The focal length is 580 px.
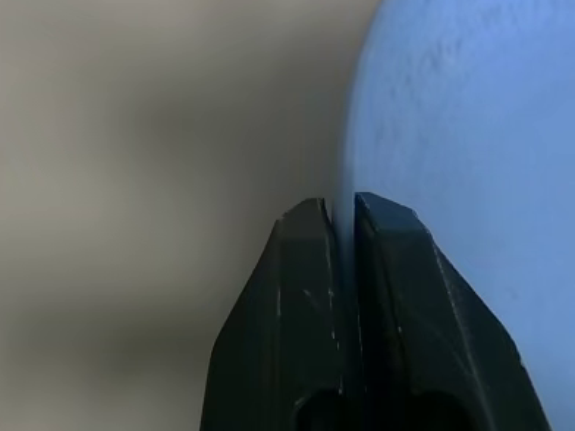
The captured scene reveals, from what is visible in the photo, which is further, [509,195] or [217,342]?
[509,195]

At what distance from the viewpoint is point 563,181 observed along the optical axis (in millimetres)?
131

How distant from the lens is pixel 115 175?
0.402ft

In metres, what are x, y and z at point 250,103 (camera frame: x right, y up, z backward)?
(-0.009, 0.026, -0.133)

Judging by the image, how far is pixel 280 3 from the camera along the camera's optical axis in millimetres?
146

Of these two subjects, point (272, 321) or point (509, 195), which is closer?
point (272, 321)

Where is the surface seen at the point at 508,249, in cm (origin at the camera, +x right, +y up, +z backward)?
(4.6, -0.7, -12.1)

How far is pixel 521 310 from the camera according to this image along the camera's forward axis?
0.118 meters

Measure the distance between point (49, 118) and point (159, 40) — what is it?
0.032 m

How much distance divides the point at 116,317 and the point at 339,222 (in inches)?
1.89

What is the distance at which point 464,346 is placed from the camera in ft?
0.214

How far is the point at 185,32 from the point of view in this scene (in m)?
0.139

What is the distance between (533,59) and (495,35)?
0.47 inches

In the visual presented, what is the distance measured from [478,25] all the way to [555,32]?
25 mm

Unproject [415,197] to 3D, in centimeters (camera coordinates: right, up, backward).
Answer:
(2.6, 0.4, -11.7)

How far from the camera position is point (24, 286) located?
0.359ft

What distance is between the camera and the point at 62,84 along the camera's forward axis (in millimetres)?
127

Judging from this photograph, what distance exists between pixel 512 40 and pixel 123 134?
0.095 meters

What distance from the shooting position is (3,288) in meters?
0.109

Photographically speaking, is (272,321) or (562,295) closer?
(272,321)
